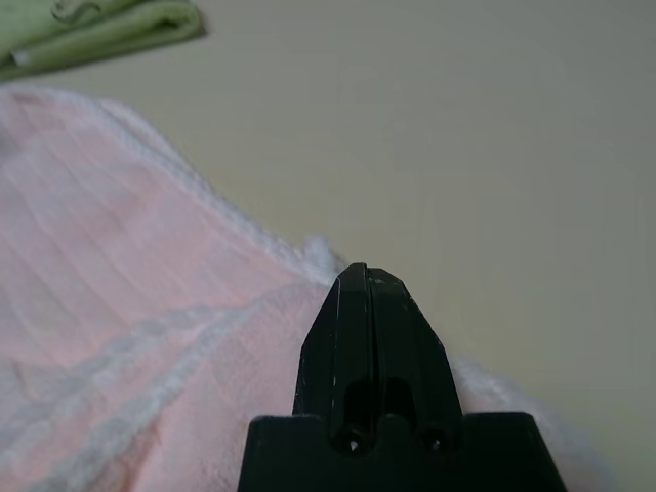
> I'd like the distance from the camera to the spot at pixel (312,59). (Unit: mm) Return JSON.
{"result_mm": 315}
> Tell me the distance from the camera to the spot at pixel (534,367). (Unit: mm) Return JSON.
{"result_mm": 142}
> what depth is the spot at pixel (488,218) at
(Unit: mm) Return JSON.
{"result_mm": 192}
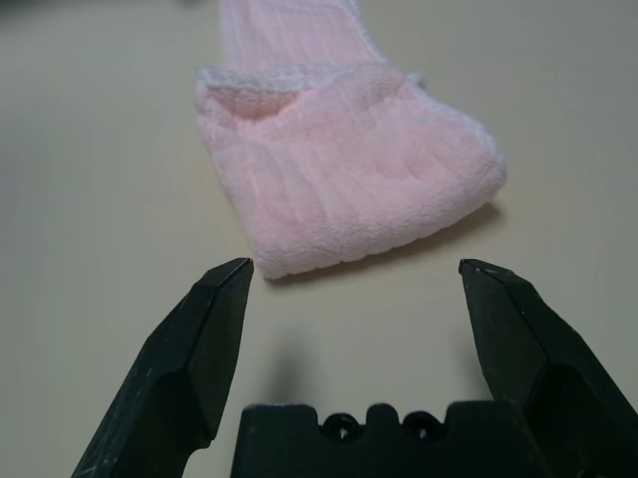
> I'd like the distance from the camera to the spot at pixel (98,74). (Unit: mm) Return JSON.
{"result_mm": 266}
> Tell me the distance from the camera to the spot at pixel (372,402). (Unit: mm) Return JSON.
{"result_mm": 142}
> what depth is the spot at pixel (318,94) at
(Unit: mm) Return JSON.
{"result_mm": 234}
